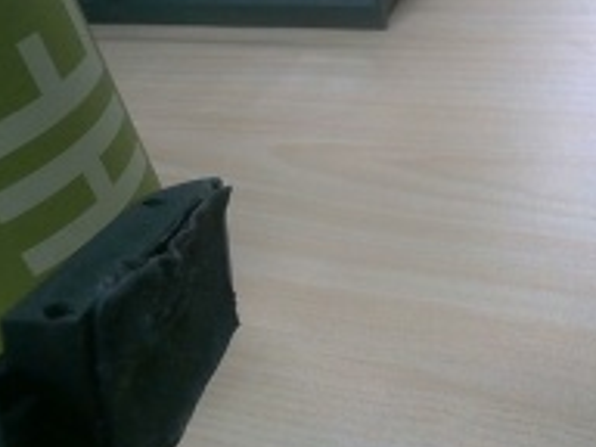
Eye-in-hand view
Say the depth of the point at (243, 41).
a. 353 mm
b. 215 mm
a
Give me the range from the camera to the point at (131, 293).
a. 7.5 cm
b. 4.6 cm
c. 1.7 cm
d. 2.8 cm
a
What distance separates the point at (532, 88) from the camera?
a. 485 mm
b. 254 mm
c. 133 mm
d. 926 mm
b
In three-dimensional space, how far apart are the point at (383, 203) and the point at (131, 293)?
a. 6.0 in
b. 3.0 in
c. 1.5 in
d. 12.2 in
a
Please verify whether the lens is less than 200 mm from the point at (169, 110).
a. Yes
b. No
b
